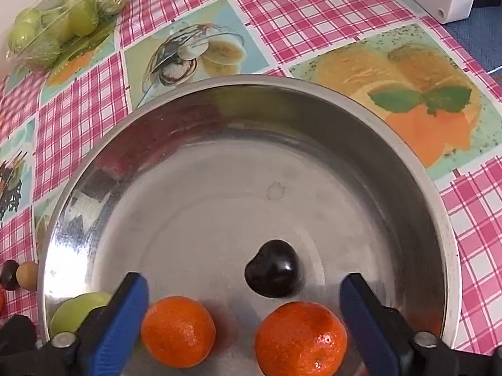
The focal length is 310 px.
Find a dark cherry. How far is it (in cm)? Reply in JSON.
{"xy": [272, 272], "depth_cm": 14.1}
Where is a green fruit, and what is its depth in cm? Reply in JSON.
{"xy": [72, 310], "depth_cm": 15.0}
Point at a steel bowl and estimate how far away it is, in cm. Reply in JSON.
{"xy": [230, 164], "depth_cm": 18.8}
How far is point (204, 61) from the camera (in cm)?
23.2
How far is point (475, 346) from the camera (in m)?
0.11
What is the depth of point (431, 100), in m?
0.16
